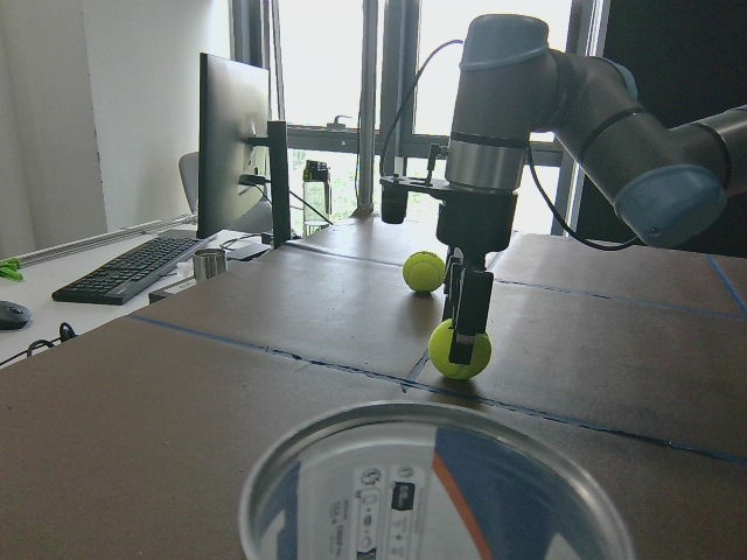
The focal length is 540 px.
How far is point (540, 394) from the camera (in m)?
0.57
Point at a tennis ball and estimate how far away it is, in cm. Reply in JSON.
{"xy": [424, 271], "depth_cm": 81.9}
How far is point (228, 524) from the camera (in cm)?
38.1
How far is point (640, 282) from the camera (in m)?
0.95
